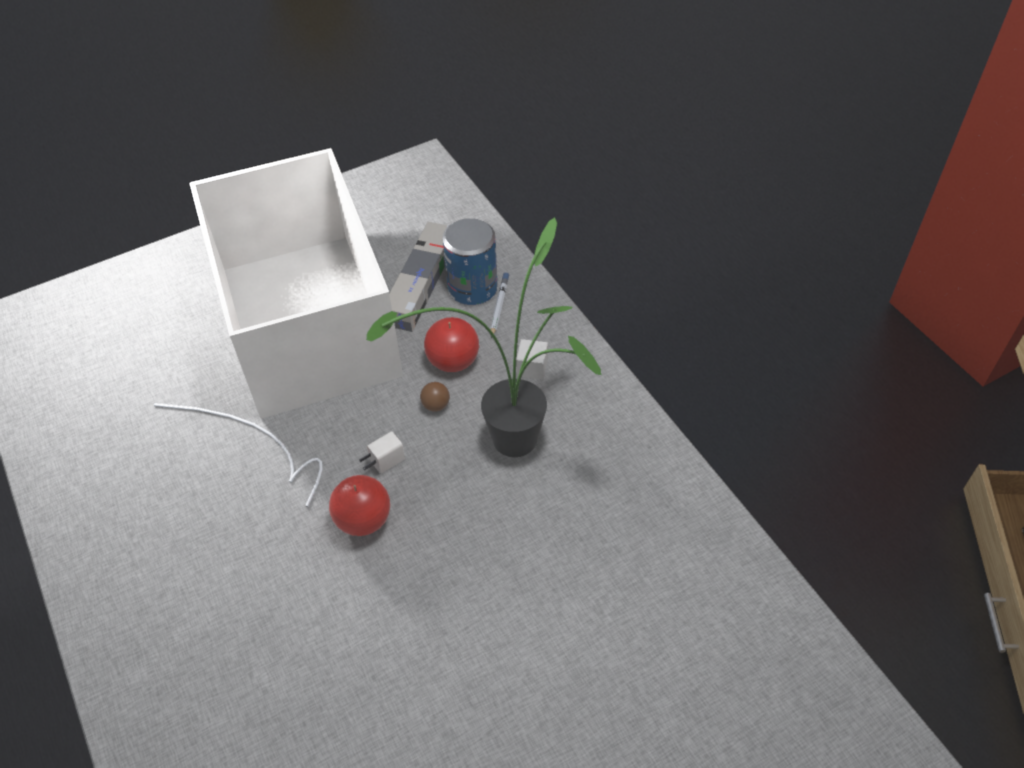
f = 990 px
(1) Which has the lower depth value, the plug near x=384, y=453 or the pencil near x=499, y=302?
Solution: the plug
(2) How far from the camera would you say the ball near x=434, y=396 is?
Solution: 1.31 m
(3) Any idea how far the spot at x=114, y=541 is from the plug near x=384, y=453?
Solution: 0.35 m
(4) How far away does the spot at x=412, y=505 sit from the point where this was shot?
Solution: 1.25 m
